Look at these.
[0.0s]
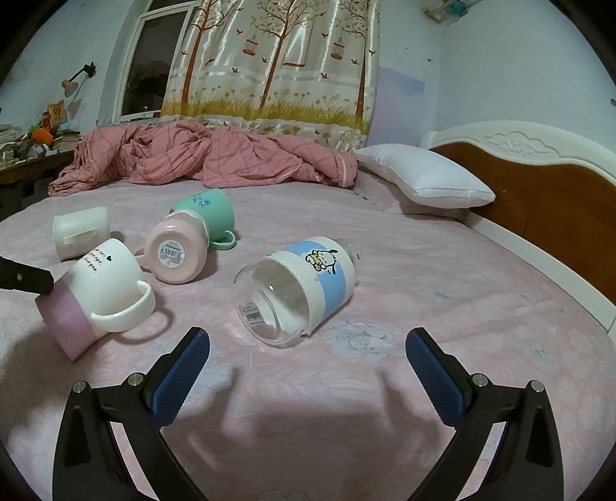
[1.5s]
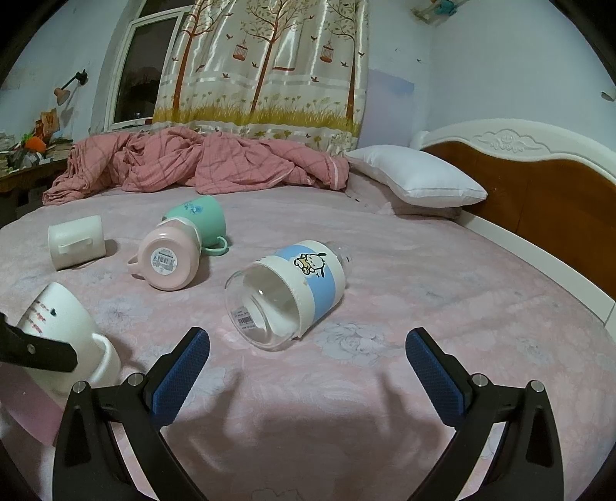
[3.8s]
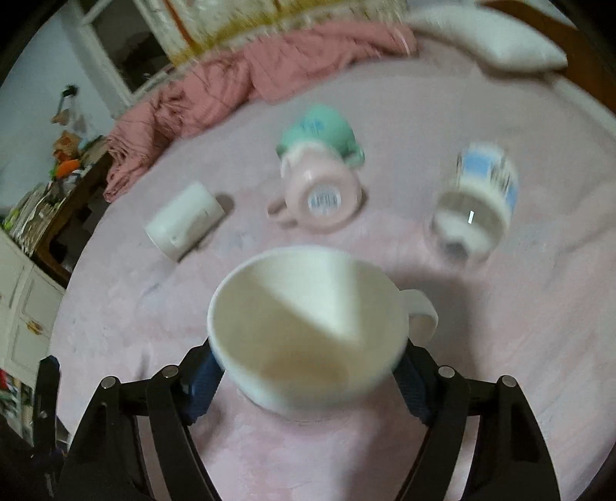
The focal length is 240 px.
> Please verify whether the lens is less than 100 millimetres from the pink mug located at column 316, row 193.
No.
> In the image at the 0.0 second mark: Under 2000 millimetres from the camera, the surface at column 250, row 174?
Yes.
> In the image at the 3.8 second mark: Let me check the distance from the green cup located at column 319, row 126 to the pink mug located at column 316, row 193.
Around 116 millimetres, point to point.
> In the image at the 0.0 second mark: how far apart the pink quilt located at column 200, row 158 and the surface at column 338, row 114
Estimated: 710 millimetres.
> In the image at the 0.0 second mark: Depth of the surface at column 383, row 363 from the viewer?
About 177 millimetres.
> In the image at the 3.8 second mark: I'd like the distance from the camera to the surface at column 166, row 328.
I'd estimate 240 millimetres.
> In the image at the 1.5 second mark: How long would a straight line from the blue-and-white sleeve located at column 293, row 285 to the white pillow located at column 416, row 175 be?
Around 672 millimetres.
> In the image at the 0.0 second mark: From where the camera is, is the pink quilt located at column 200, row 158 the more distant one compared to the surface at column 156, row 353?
Yes.
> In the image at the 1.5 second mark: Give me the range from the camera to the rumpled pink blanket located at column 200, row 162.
About 883 millimetres from the camera.
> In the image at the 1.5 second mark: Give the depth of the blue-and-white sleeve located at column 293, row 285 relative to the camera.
The depth is 189 millimetres.
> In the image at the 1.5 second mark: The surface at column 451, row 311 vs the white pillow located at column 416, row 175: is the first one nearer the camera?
Yes.
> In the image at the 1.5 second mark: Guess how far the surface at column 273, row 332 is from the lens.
I'd say 192 millimetres.
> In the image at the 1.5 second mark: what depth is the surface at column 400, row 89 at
About 1092 millimetres.
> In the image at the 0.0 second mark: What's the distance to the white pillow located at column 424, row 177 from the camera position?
Close to 656 millimetres.
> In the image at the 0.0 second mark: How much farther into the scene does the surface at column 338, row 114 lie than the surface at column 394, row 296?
That's about 759 millimetres.
